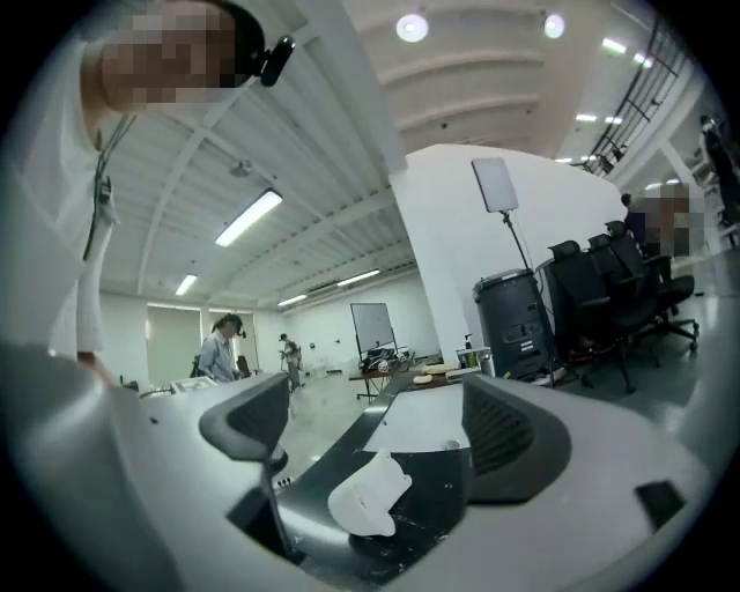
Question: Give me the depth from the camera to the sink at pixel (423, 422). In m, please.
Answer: 0.456 m

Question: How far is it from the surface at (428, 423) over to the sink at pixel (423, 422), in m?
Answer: 0.019 m

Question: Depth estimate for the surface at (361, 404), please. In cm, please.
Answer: 279.8 cm

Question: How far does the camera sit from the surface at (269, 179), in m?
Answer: 1.580 m

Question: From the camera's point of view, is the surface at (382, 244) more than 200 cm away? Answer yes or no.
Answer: yes

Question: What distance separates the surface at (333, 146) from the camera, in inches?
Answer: 58.4 in

